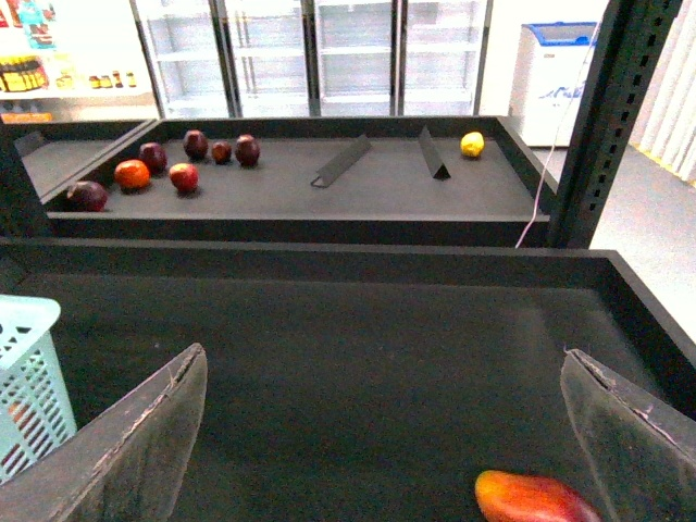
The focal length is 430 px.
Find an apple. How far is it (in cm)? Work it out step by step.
Pixel: (182, 174)
Endpoints: (183, 163), (183, 193)
Size in the image = 193 − 163 = 30 px
Physical size ≈ 7.7 cm
Distance = focal length × physical size ÷ size in the image = 430 × 7.7 ÷ 30 = 110.4 cm
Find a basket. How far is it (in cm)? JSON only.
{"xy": [37, 421], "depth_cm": 44.8}
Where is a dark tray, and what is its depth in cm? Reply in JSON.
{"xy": [381, 374], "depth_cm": 62.3}
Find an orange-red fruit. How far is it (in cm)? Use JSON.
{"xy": [508, 497], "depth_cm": 43.6}
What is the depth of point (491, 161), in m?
1.271
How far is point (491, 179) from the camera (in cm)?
115.4
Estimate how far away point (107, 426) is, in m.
0.071
